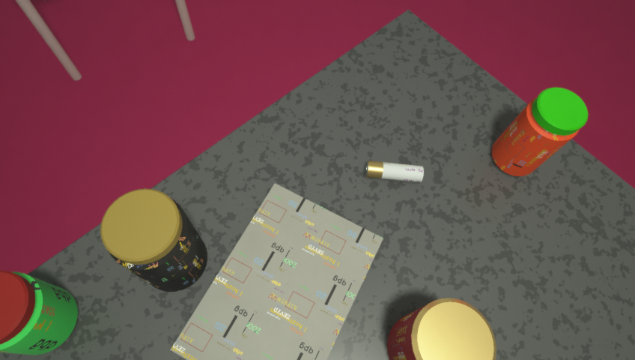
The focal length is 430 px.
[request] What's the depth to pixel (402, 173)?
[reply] Approximately 531 mm.
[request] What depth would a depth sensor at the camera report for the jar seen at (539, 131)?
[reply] Approximately 473 mm.
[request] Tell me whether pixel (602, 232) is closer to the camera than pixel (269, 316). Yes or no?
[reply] No.
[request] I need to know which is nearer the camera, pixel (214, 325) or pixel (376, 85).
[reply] Pixel (214, 325).
